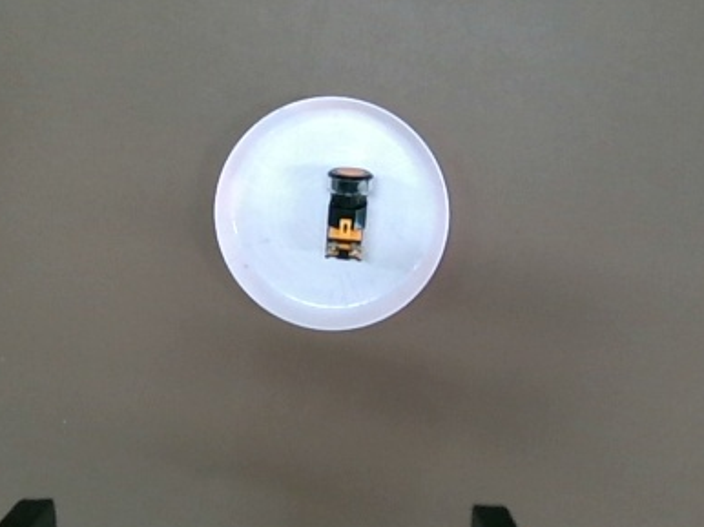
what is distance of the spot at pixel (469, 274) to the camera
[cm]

57.9

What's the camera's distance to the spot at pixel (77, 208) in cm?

58.6

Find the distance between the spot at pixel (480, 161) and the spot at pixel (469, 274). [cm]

9.1

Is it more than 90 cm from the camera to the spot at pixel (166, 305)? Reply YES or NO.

NO

